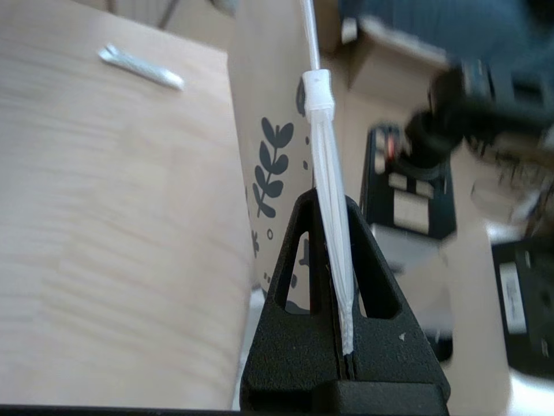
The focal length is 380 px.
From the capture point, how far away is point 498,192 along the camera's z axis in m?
1.531

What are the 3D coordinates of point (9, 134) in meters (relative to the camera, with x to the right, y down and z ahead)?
(-0.194, -0.053, 0.283)

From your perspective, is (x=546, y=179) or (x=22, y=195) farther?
(x=546, y=179)

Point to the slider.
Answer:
[317, 92]

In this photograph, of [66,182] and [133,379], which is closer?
[133,379]

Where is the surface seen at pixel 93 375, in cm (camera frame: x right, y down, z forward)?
(-10.7, 9.8, 22.3)

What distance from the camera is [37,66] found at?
1.046 ft

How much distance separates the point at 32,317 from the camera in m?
0.230

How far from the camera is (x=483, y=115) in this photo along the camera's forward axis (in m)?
0.460

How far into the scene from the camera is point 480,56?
1.250 meters

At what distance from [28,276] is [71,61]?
19.2cm

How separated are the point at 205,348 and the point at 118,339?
54mm

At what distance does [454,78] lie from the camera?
1.578 ft

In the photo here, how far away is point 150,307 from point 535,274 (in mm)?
247

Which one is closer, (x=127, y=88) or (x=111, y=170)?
(x=111, y=170)

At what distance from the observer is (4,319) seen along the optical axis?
22.5 centimetres

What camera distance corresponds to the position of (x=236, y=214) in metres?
0.304

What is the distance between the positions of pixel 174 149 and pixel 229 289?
0.411ft
